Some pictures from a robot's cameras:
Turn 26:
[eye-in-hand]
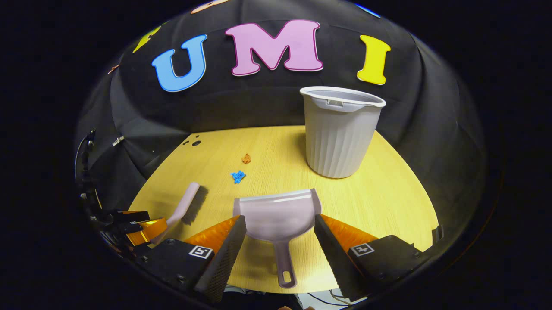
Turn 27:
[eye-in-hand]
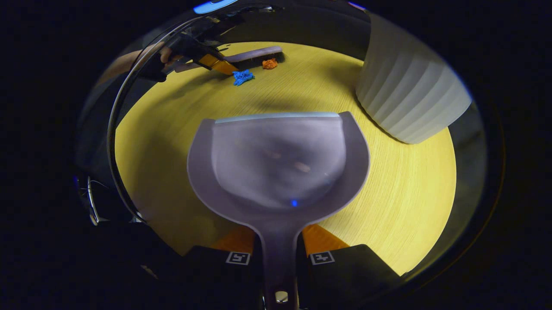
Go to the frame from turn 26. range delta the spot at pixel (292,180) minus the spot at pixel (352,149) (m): 0.10
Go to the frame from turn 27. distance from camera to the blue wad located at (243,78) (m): 0.22
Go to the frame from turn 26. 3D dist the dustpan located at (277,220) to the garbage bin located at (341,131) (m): 0.27
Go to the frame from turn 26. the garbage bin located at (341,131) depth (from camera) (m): 0.28
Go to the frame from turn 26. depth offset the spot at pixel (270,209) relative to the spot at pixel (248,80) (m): -0.21
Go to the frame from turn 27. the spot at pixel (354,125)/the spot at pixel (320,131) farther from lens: spot at pixel (320,131)
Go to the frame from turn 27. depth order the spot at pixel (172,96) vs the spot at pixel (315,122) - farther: spot at pixel (172,96)
